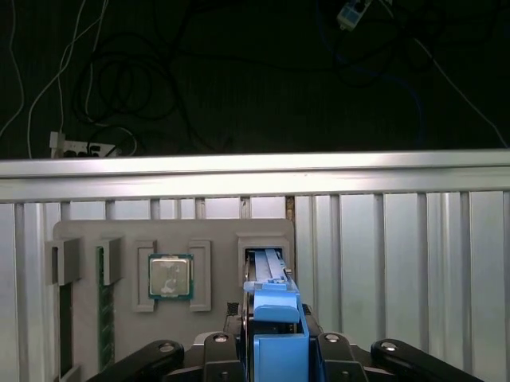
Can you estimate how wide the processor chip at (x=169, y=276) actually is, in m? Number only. 0.037
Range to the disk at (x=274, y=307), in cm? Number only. 12.6
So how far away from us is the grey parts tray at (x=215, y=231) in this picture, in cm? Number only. 27.1
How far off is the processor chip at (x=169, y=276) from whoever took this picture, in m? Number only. 0.257
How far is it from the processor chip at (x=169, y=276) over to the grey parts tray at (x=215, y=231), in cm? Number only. 5.2
